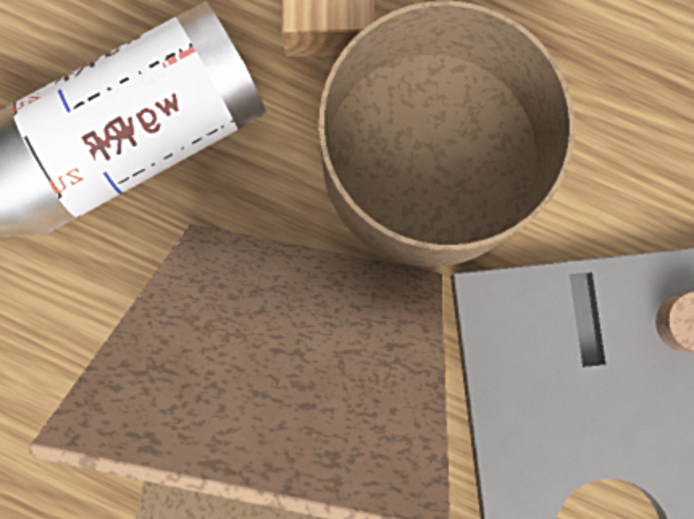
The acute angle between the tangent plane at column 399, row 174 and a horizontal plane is 0°.
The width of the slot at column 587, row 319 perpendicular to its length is 1.0 centimeters.
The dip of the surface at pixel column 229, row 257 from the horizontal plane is 65°.
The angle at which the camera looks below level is 85°.
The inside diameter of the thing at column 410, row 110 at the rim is 9.8 centimeters.
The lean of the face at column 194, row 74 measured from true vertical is 78°.
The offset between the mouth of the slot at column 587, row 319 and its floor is 1.2 centimeters.
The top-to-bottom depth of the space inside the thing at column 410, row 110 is 7.0 centimeters.
